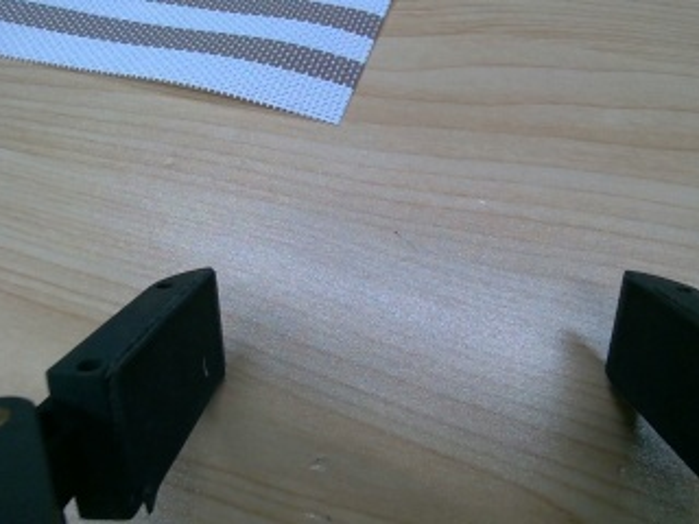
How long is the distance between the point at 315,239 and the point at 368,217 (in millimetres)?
14

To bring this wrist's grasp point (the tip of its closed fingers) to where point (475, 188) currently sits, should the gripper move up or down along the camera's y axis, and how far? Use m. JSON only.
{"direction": "up", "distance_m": 0.026}

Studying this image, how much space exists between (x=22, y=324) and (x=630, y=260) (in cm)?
14.3

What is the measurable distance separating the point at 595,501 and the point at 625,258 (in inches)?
2.22

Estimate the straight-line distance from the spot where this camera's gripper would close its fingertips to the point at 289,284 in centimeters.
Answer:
2.9

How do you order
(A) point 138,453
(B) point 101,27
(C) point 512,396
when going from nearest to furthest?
(A) point 138,453
(C) point 512,396
(B) point 101,27

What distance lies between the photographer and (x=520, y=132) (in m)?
0.132

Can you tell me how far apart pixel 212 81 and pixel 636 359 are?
0.434ft

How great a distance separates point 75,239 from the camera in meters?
0.121

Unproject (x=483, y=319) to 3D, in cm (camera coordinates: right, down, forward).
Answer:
(3.1, 1.3, 10.6)

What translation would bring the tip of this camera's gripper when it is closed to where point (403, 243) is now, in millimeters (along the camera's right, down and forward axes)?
(-2, -11, 5)

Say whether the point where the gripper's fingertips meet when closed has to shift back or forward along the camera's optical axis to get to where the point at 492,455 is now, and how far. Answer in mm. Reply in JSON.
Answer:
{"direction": "back", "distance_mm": 19}

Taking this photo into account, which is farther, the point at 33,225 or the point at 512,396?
the point at 33,225

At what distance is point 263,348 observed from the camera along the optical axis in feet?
0.346

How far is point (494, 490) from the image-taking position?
3.52 inches

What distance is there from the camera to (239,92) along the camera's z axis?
0.142 metres

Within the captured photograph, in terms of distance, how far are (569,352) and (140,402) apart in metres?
0.085

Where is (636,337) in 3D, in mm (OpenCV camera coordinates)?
(49, 13, 78)

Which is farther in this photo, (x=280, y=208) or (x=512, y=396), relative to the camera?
(x=280, y=208)

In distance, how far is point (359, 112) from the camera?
13.8cm

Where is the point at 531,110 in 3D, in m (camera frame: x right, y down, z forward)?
(0.053, -0.044, 0.136)

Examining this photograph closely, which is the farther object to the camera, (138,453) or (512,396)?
(512,396)

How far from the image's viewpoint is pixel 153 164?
0.131 metres

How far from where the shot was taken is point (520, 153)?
128 millimetres

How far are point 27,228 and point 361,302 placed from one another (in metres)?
0.087

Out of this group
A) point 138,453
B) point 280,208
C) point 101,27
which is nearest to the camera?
point 138,453

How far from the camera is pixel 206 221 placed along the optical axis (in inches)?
4.80
